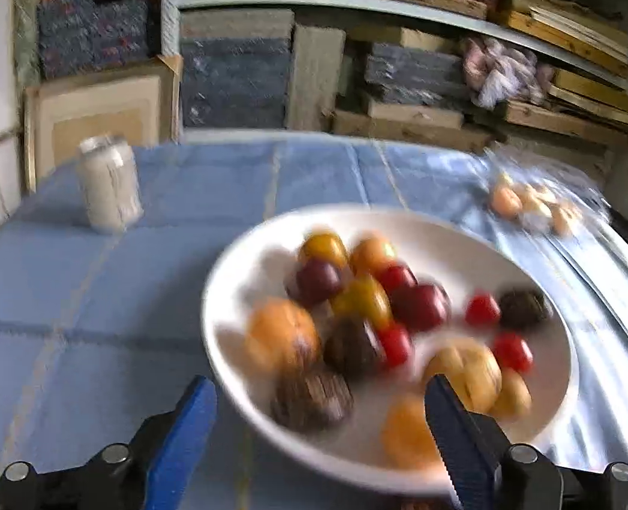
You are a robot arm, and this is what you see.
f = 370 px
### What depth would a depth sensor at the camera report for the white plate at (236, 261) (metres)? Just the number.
0.262

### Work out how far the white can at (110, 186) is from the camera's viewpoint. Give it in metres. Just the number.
0.322

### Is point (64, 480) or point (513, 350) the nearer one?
point (64, 480)

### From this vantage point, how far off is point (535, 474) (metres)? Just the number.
0.058

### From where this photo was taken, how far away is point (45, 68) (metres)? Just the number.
1.065

